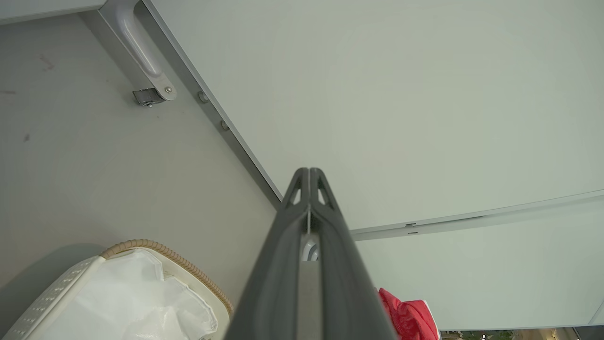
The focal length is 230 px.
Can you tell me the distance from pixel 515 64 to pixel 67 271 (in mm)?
905

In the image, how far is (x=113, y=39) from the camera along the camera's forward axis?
49.5 centimetres

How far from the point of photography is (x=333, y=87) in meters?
0.571

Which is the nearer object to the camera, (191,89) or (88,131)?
(88,131)

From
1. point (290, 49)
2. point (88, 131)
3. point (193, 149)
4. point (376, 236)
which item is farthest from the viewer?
point (376, 236)

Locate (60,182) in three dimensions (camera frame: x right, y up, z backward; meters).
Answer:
(-0.407, -0.034, -0.364)

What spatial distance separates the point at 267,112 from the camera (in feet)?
2.121

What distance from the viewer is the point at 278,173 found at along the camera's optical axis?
78.5 cm

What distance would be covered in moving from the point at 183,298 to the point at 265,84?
507 millimetres

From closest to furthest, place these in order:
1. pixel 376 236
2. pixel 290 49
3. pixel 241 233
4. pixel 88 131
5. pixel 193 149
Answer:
pixel 88 131, pixel 290 49, pixel 193 149, pixel 241 233, pixel 376 236

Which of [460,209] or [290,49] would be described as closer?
[290,49]

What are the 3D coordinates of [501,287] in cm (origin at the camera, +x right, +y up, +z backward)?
(89.1, -56.2, -97.8)

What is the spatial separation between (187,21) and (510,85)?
0.754 m

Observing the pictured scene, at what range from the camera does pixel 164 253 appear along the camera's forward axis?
351 mm

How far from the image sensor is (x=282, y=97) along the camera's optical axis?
2.001ft

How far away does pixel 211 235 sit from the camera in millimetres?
617

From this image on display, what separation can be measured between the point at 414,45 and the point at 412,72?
2.35 inches

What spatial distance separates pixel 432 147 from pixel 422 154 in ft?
0.108

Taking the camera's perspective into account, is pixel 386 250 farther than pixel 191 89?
Yes

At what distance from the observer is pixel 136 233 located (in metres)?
0.453

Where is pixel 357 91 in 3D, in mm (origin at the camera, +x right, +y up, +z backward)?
(137, 175, -567)

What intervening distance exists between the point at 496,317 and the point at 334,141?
137.6 centimetres

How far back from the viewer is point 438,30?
0.457 m
